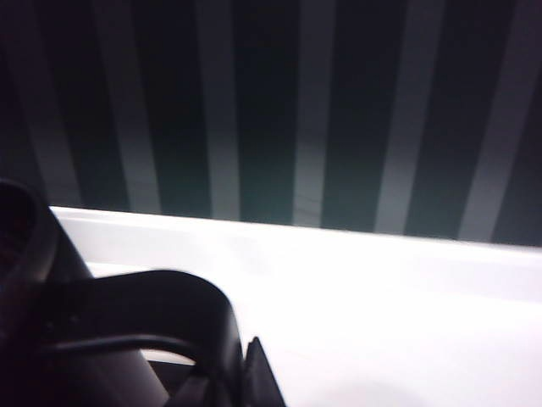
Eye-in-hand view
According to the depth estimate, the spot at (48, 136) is 34.9 cm from the camera.
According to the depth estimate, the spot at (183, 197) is 36.6 cm from the camera.
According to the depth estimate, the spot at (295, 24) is 28.8 cm from the camera.
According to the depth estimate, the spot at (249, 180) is 35.1 cm from the camera.
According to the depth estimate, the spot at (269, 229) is 36.9 cm from the camera.
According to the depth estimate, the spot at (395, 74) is 29.8 cm from the camera.
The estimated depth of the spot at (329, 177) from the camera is 34.3 cm.
